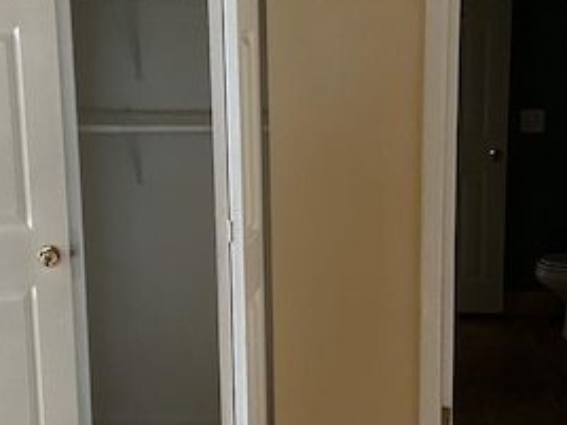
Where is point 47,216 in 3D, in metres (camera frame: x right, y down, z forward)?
(-0.70, 0.01, 2.74)

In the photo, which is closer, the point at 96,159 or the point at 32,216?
the point at 32,216

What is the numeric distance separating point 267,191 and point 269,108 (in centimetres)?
25

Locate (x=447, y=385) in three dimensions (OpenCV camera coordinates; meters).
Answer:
(0.51, 0.54, 2.86)

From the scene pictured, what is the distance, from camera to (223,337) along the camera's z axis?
2612 mm

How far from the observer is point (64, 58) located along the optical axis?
108 inches

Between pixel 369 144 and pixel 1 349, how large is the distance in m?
1.26

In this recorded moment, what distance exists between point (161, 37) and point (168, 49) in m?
0.05

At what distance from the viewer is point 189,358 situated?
3631mm

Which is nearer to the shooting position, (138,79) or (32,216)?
(32,216)

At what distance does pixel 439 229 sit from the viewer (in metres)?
2.72

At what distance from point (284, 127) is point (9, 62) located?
81 centimetres

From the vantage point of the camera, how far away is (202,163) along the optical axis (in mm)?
3495

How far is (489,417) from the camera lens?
3792 millimetres

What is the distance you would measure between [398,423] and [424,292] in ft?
1.41

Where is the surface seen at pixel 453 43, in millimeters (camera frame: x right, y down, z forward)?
(489, -486, 2646)

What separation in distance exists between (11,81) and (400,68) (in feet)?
3.66

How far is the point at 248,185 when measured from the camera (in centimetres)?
258

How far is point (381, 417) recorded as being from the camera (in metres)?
2.86

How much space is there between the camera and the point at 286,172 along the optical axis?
2.74m
